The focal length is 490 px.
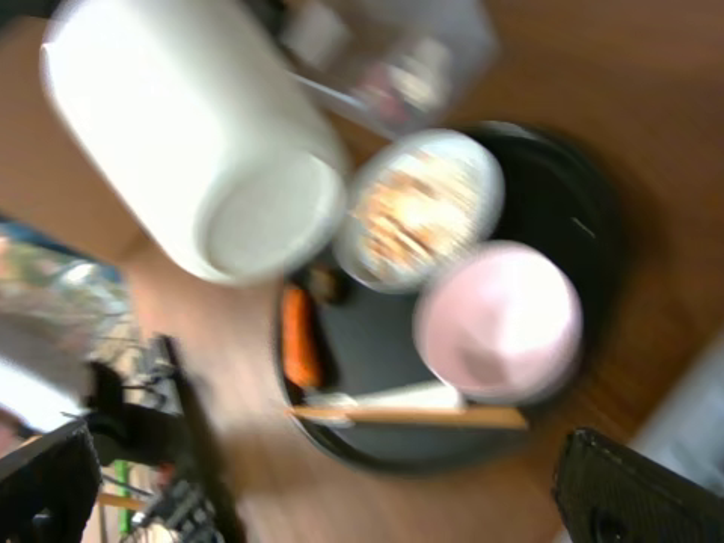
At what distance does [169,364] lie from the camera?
675 millimetres

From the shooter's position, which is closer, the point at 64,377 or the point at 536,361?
the point at 536,361

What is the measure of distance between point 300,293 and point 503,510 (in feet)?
1.04

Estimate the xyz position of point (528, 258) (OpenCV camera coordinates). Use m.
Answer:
(0.114, -0.009, 0.347)

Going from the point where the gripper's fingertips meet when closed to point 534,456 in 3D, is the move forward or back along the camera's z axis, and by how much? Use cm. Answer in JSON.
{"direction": "forward", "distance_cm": 26.8}

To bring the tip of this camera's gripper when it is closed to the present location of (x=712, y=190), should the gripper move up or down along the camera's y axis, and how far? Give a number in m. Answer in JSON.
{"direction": "up", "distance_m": 0.094}

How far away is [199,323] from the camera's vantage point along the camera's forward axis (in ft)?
2.31

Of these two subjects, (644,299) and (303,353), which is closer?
(644,299)

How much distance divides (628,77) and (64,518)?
0.53 m

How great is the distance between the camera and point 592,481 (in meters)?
0.09

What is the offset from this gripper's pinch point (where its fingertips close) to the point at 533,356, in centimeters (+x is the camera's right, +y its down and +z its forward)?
(13.8, 3.1, 29.1)

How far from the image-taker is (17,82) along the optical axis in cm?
75.0

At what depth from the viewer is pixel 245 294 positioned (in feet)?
2.19

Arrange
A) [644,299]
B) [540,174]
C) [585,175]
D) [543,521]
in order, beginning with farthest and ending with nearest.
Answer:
[540,174]
[585,175]
[644,299]
[543,521]

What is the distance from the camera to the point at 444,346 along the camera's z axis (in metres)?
0.41

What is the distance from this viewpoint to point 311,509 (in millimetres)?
455

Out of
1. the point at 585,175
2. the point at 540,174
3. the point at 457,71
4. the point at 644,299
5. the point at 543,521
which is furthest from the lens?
the point at 457,71

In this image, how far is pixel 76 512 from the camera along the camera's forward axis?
0.08m

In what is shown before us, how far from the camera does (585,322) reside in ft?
1.25

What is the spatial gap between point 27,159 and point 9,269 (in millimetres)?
1725

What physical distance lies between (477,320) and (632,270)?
0.393 ft

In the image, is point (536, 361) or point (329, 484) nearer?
point (536, 361)

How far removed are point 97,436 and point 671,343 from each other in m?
0.51

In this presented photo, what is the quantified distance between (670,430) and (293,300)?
0.40 meters

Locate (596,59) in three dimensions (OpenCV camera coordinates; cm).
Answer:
(23.0, -20.9, 49.6)

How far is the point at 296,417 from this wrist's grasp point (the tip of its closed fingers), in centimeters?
41.3

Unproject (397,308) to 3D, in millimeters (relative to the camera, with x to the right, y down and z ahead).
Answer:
(35, 37, 497)
